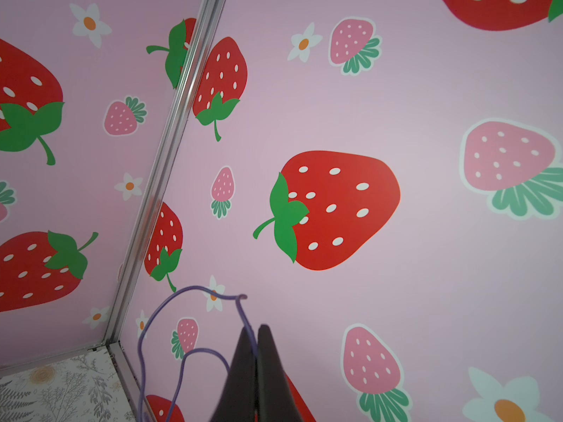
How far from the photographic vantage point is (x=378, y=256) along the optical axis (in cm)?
30.7

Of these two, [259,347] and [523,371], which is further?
[523,371]

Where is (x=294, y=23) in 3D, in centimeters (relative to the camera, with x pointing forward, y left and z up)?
(42.2, -2.1, 31.6)

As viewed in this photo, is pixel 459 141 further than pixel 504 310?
Yes

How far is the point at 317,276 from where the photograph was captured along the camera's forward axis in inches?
13.56

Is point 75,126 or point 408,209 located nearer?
point 408,209

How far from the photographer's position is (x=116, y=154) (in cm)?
48.7

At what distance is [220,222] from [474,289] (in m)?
0.375

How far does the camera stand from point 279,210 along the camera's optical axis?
39.2 centimetres

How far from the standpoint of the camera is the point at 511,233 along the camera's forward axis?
25.1 centimetres

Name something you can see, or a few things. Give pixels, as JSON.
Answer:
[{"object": "thin purple cable", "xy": [194, 287]}]

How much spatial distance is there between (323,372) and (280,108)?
1.260ft

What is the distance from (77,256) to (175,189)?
0.260 metres

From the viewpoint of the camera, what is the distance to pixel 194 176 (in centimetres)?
51.9

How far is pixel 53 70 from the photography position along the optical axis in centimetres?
36.7

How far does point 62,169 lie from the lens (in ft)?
1.383

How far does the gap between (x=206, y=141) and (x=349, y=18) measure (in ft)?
1.095

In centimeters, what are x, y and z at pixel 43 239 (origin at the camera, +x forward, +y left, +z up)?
(43.4, 48.8, -5.5)
